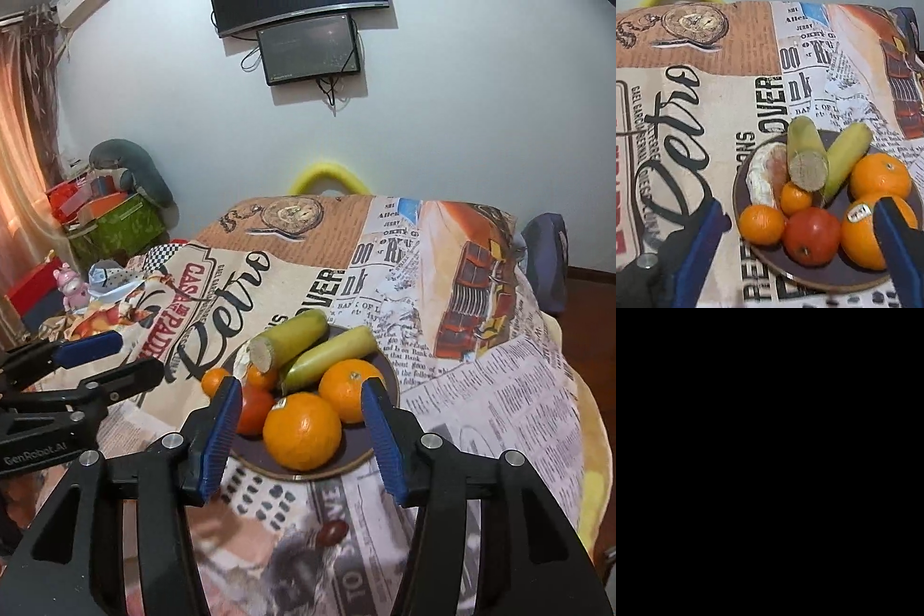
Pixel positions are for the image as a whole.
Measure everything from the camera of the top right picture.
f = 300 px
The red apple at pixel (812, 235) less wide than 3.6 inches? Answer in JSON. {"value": true}
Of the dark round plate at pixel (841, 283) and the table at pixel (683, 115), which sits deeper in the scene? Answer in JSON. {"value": "table"}
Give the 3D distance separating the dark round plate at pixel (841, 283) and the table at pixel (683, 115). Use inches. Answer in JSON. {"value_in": 10.6}
